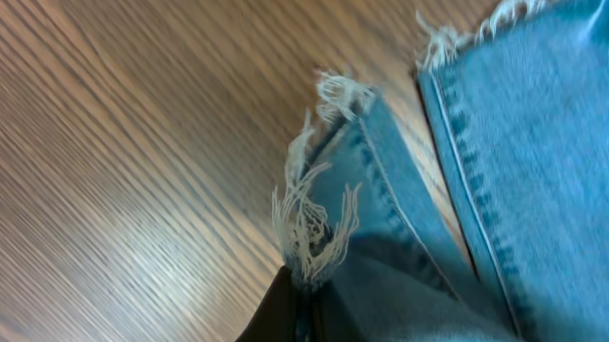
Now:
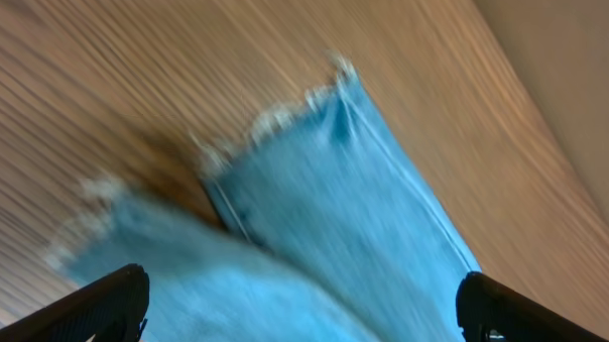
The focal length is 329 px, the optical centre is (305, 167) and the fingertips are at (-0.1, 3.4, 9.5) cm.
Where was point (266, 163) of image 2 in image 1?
[497, 57]
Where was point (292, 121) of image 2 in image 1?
[546, 0]
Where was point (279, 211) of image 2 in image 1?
[501, 121]
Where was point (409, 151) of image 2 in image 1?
out of view
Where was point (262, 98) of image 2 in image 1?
out of view
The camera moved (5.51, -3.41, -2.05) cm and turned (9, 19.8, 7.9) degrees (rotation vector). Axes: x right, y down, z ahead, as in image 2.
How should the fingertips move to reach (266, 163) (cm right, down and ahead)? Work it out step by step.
In image 1: (497, 57)
Lens distortion: small
Corrected for the turn = (497, 57) rotated by (-9, -19.8, -7.9) degrees = (351, 107)
Disparity in x = 351 - 266 = 85 px
Pixels from centre = 351 - 305 = 46 px
Depth = (focal length · move right - pixels from centre · move ahead) / disparity = (329 · 5.51 - 46 · (-2.05)) / 85 = (1812.79 - (-94.3)) / 85 = 1907.09 / 85 = 22.4 cm
Right of the camera = (x - centre x) · depth / focal length = (266 - 305) · 22.4 / 329 = -2.7 cm
Down from the camera = (y - centre y) · depth / focal length = (163 - 167) · 22.4 / 329 = -0.3 cm
From the fingertips = (right, down, depth) - fingertips = (-2.7, -0.3, 22.4) - (-0.1, 3.4, 9.5) = (-2.6, -3.7, 12.9) cm
Between the fingers? no
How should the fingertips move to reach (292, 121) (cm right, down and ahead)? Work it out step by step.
In image 1: (546, 0)
Lens distortion: small
Corrected for the turn = (546, 0) rotated by (-9, -19.8, -7.9) degrees = (378, 62)
Disparity in x = 378 - 292 = 86 px
Pixels from centre = 378 - 305 = 73 px
Depth = (focal length · move right - pixels from centre · move ahead) / disparity = (329 · 5.51 - 73 · (-2.05)) / 86 = (1812.79 - (-149.65)) / 86 = 1962.44 / 86 = 22.8 cm
Right of the camera = (x - centre x) · depth / focal length = (292 - 305) · 22.8 / 329 = -0.9 cm
Down from the camera = (y - centre y) · depth / focal length = (121 - 167) · 22.8 / 329 = -3.2 cm
From the fingertips = (right, down, depth) - fingertips = (-0.9, -3.2, 22.8) - (-0.1, 3.4, 9.5) = (-0.8, -6.6, 13.3) cm
Between the fingers? no
